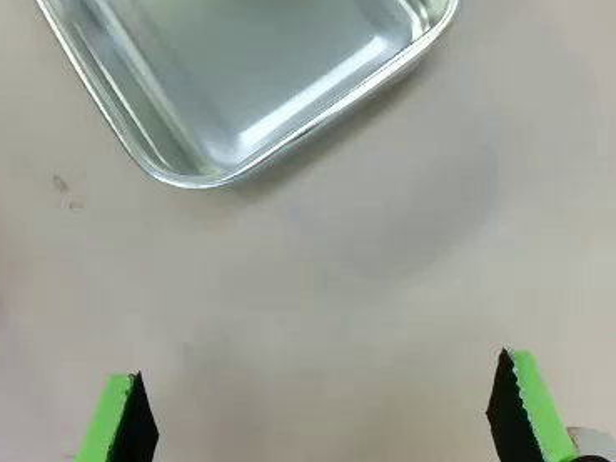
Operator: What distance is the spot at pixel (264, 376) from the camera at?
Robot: 23.6 cm.
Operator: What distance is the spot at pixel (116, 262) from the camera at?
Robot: 24.6 cm.
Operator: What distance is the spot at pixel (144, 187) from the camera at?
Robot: 24.7 cm.
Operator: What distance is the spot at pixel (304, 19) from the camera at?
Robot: 23.5 cm.
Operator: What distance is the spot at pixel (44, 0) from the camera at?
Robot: 20.1 cm.
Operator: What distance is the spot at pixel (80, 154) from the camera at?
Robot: 25.1 cm.
